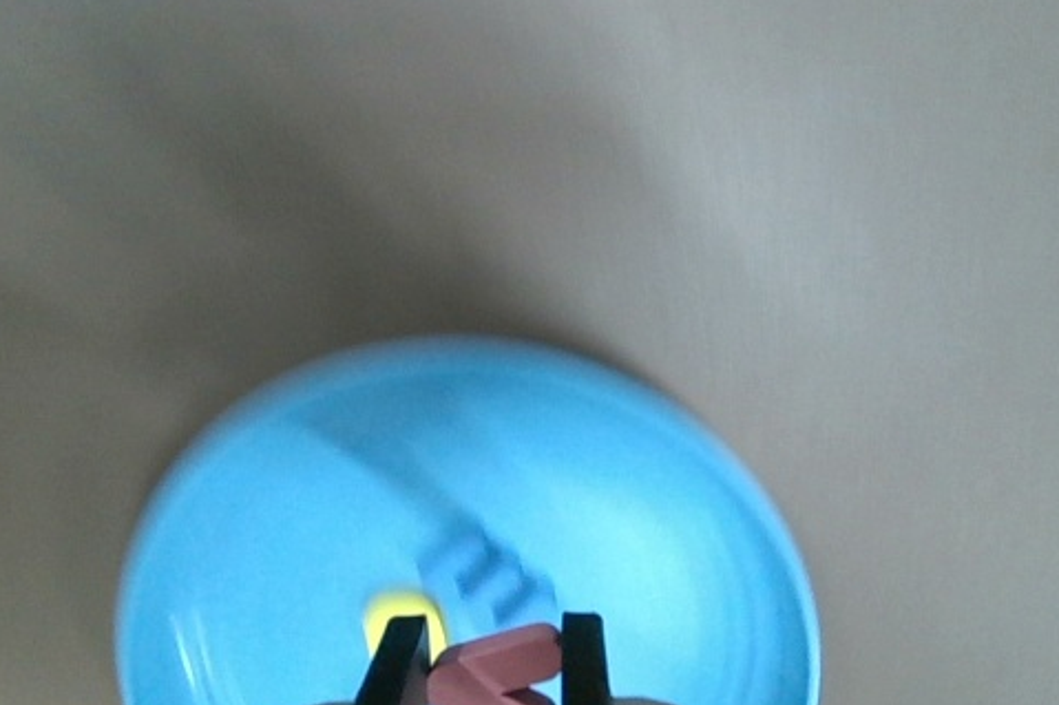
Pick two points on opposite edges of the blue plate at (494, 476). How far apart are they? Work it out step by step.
True size ≈ 17.7 cm
Edges: (130, 558), (788, 536)
Size in the image = √((788 − 130)² + (558 − 536)²) = 658 px
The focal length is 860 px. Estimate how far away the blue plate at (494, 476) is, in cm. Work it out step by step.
Distance from the camera = focal length × true size / size in the image = 860 × 17.7 / 658 = 23.1 cm
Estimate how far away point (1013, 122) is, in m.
0.224
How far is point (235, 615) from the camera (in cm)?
25.1
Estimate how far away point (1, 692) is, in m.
0.269
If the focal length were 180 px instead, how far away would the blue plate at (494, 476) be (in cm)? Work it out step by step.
Distance from the camera = focal length × true size / size in the image = 180 × 17.7 / 658 = 4.8 cm
